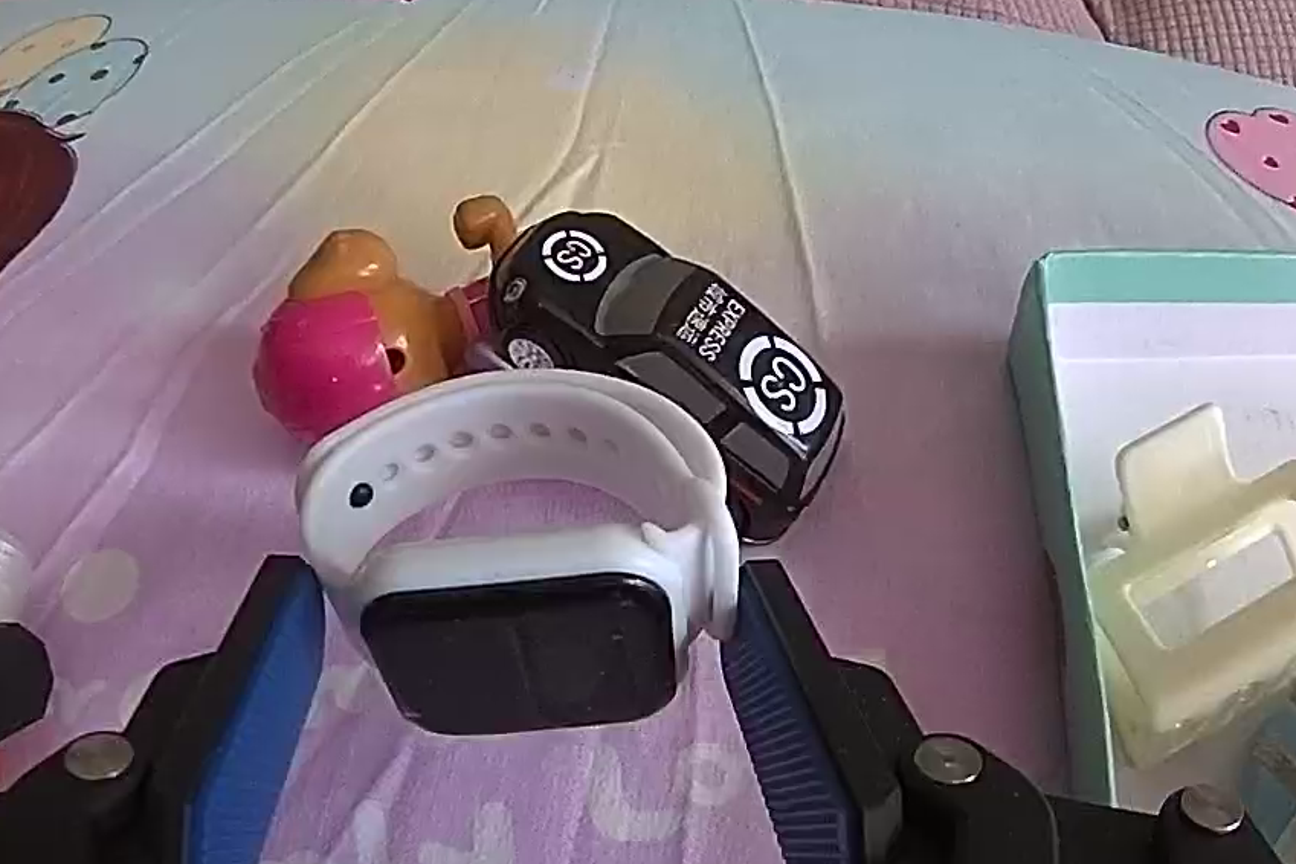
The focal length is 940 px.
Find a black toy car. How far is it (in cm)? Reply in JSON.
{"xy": [680, 354], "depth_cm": 15.5}
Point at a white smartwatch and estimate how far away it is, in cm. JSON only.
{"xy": [519, 652], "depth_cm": 10.5}
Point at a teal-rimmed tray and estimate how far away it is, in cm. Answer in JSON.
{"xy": [1046, 354], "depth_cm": 15.3}
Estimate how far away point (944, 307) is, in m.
0.200
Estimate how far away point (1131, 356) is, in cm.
17.6
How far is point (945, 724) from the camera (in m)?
0.139
